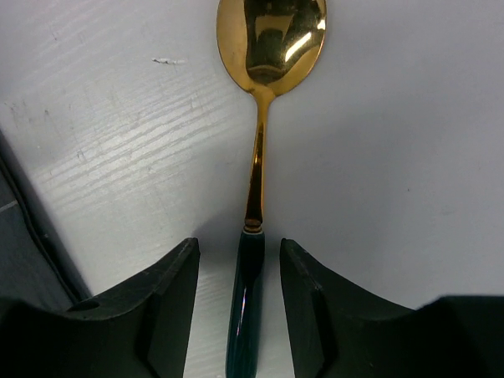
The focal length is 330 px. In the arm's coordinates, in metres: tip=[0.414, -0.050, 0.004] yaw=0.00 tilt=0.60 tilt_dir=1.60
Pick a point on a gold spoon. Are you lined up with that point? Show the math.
Gold spoon: pixel (271, 39)
Spot straight below the gripper: (237, 245)
Offset right in the picture: about 0.014 m
Offset up in the picture: about 0.084 m
Picture right, in the arm's axes = (cos(yaw), sin(yaw)) = (cos(0.00), sin(0.00)) = (1.000, 0.000)
Picture up, in the arm's axes = (-sin(yaw), cos(yaw)) = (0.000, 1.000)
Move = offset right * picture right + offset up * picture up = 0.014 * (1.000, 0.000) + 0.084 * (0.000, 1.000) = (0.014, 0.084) m
Target = tip + move = (0.414, -0.050) + (0.014, 0.084) = (0.428, 0.034) m
Length of the move = sqrt(0.014^2 + 0.084^2) = 0.085 m
Lined up (within 0.02 m)? 0.085 >= 0.02, so no
